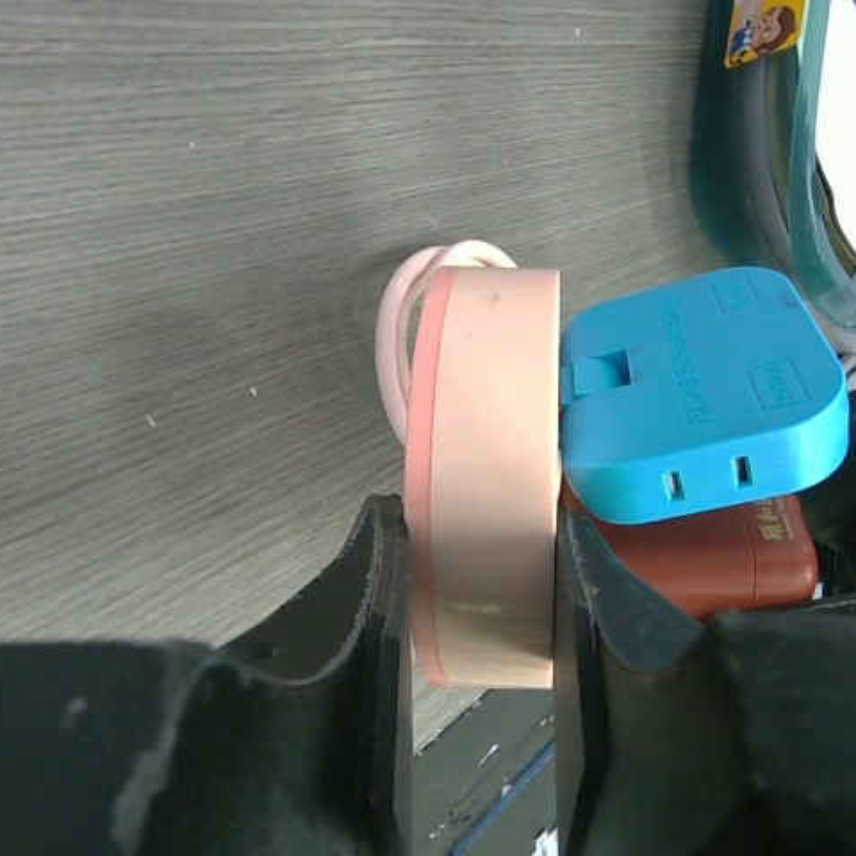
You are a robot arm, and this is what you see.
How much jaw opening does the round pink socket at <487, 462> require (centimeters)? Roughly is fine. approx. 3 centimeters
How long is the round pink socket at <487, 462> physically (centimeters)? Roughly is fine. approx. 9 centimeters
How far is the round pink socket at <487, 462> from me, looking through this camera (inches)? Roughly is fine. approx. 5 inches
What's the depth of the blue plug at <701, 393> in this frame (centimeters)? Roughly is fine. approx. 14 centimeters
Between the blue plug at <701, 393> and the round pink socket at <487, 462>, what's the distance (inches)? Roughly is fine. approx. 2 inches
